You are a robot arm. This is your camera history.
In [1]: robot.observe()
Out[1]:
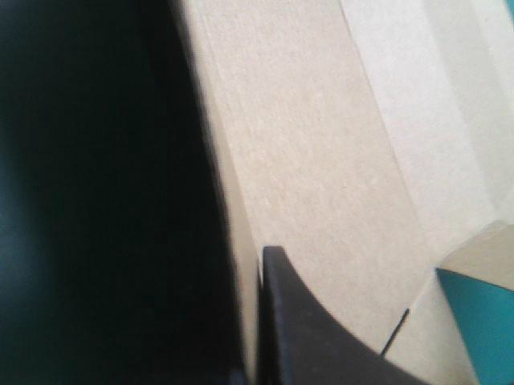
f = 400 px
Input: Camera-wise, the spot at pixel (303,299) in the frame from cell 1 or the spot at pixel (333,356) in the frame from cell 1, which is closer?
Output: spot at pixel (333,356) in the frame from cell 1
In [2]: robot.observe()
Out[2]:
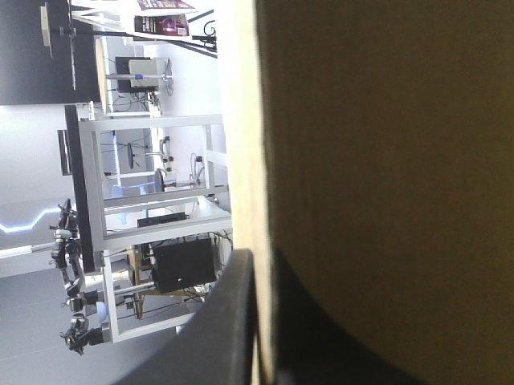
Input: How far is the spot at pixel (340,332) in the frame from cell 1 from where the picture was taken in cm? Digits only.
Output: 7.3
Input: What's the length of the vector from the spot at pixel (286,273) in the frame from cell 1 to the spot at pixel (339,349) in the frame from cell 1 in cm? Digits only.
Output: 3.2
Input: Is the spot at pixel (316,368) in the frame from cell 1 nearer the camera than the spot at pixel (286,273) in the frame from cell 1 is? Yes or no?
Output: Yes
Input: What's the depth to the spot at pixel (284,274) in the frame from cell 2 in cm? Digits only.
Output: 9.6
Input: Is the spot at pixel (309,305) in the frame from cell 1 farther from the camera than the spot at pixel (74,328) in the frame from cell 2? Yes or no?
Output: No
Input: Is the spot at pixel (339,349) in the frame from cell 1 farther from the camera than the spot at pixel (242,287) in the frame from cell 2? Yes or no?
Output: No
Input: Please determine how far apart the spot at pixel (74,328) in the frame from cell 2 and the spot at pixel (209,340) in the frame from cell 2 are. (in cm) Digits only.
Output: 298.2
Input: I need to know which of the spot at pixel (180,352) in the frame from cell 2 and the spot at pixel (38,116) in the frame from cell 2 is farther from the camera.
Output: spot at pixel (38,116) in the frame from cell 2
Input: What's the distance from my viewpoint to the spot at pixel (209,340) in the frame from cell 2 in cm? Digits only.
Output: 7.2
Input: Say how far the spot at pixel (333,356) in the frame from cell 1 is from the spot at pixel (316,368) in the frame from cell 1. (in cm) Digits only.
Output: 0.5
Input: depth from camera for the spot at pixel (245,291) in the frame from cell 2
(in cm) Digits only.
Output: 9.1
